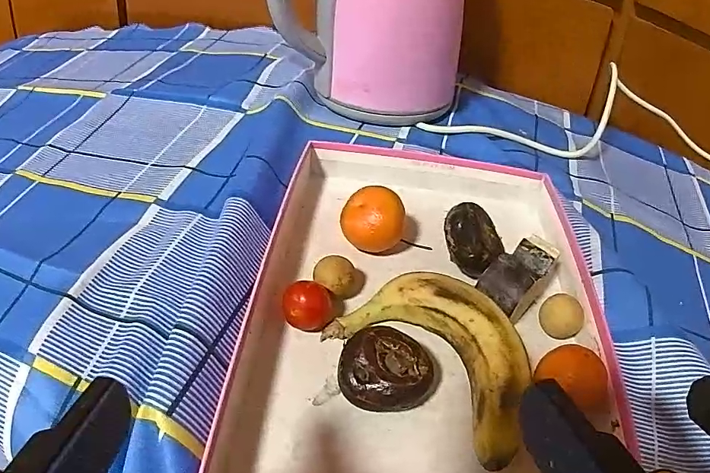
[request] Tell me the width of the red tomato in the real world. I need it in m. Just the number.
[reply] 0.026
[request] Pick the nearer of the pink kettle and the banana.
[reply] banana
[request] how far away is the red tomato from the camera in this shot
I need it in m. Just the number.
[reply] 0.235
